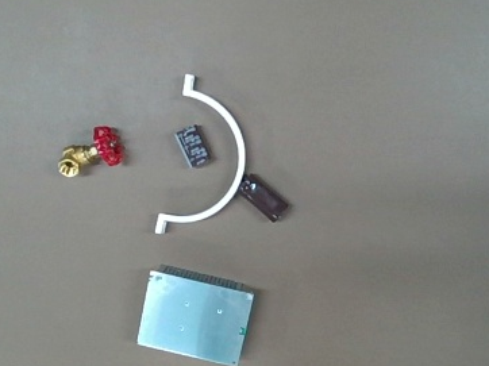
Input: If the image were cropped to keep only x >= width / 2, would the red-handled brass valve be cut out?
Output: yes
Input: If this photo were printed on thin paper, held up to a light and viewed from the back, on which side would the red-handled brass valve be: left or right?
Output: right
